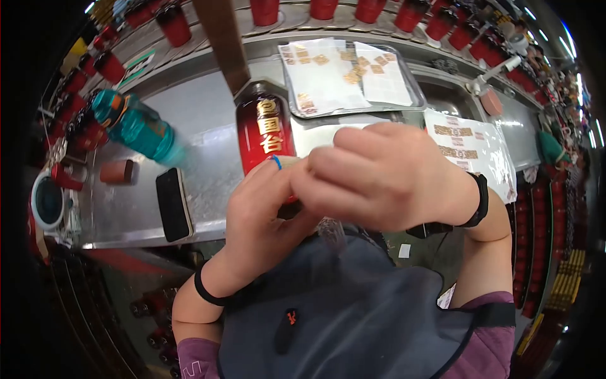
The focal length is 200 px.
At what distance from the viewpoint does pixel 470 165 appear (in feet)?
1.41

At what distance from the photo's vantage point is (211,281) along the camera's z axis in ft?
0.63

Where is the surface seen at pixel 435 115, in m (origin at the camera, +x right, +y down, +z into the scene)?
(0.312, -0.204, 0.423)

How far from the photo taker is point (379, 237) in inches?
18.92

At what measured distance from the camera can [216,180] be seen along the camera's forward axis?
35.2 cm

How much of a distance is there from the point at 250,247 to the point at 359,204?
10.2 centimetres

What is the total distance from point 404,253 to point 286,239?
110.0cm

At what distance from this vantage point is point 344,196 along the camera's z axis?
0.11m

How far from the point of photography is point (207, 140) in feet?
1.19

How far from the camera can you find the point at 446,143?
423 mm

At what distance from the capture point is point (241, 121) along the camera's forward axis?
0.833ft

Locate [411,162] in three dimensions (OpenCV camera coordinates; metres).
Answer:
(0.055, -0.018, 0.106)

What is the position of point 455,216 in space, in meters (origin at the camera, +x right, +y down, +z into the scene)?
(0.128, 0.024, 0.149)

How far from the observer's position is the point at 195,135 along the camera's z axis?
357mm
